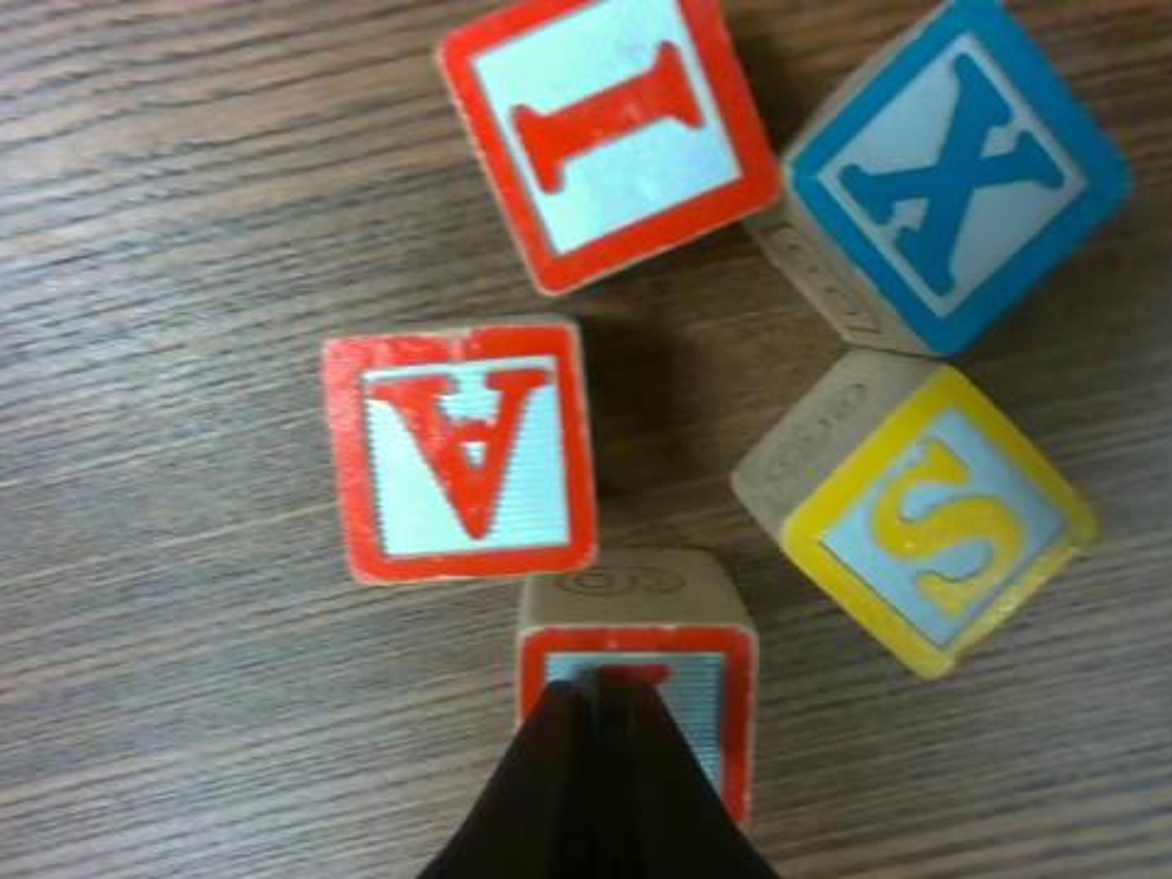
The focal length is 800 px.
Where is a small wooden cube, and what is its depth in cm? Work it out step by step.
Position in the image: (899, 487)
Endpoints: (825, 589), (999, 415)
Size in pixels = sqrt((999 - 825)**2 + (589 - 415)**2) = 246 px
Physical size ~ 2.9 cm
Depth = focal length * physical size / size in pixels = 800 * 2.9 / 246 = 9.4 cm
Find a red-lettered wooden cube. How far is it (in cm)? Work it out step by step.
Position in the image: (599, 94)
Endpoints: (487, 170), (735, 65)
Size in pixels = sqrt((735 - 487)**2 + (170 - 65)**2) = 269 px
Physical size ~ 2.9 cm
Depth = focal length * physical size / size in pixels = 800 * 2.9 / 269 = 8.6 cm
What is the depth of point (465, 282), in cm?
11.8
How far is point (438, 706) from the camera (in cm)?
13.1
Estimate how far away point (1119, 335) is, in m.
0.123
